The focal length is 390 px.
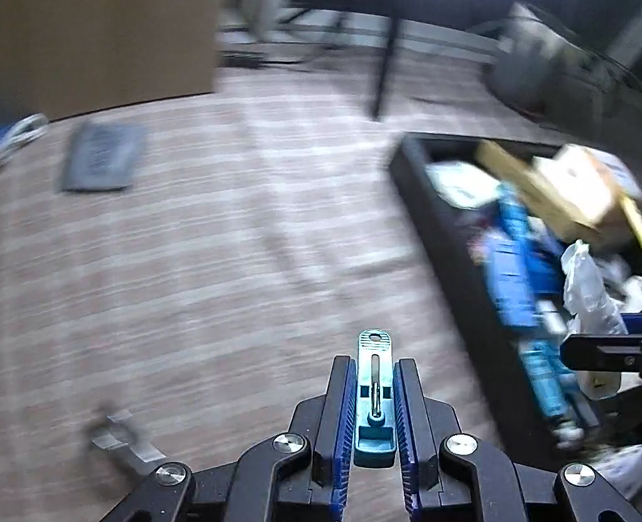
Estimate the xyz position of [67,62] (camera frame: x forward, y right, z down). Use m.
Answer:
(0.247, -0.223, -0.166)

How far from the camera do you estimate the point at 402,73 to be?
456 mm

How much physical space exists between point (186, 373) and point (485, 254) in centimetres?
23.0

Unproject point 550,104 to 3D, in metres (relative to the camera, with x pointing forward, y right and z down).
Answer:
(0.555, 0.395, -0.280)

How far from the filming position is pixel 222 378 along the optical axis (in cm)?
22.7

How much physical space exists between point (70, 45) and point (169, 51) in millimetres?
95

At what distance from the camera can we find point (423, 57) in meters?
0.497

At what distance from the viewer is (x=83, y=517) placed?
0.160m

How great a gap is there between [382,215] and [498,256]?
0.101 meters

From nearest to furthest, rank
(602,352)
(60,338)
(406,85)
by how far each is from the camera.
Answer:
(602,352), (60,338), (406,85)

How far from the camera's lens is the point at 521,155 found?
14.89 inches

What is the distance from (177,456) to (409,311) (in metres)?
0.190

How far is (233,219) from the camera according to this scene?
0.285 meters

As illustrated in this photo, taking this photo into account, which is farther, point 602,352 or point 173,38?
point 173,38

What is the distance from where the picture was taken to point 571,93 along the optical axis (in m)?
0.629

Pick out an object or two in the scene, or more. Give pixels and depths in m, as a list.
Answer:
- cardboard box (539, 192): 0.295 m
- black container (434, 209): 0.292 m
- grey flat packet (100, 155): 0.284 m

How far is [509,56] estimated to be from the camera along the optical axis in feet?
1.494
